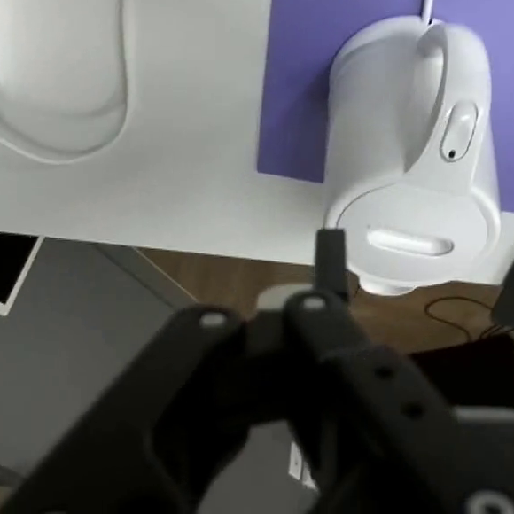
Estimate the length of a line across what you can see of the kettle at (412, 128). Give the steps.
Physical size ~ 21.6 cm
Edge pixels: (412, 17), (412, 289)
Size in pixels = 289 - 17 = 272 px
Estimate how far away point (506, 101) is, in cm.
58.0
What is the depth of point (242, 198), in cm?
70.1
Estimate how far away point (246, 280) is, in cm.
208.7
